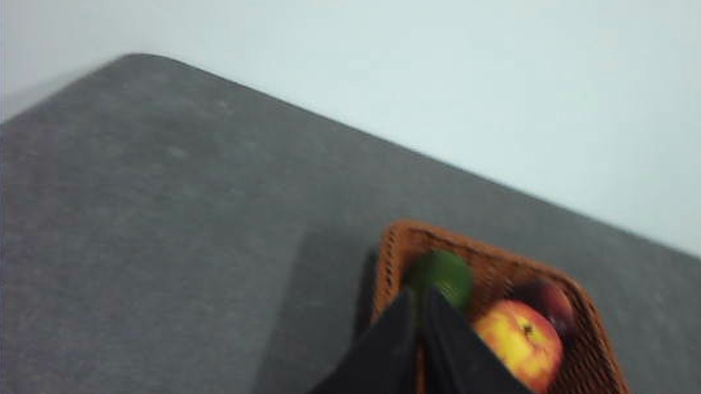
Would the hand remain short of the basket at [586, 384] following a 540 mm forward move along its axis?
No
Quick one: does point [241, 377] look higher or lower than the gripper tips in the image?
Lower
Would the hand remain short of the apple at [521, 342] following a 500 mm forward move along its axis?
No
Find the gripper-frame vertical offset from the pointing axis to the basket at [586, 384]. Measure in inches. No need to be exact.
down: 9
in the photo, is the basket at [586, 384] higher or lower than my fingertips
Lower
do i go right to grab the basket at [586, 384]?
Yes
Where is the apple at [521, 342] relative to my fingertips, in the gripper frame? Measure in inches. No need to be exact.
right: 3, down: 7 and forward: 9
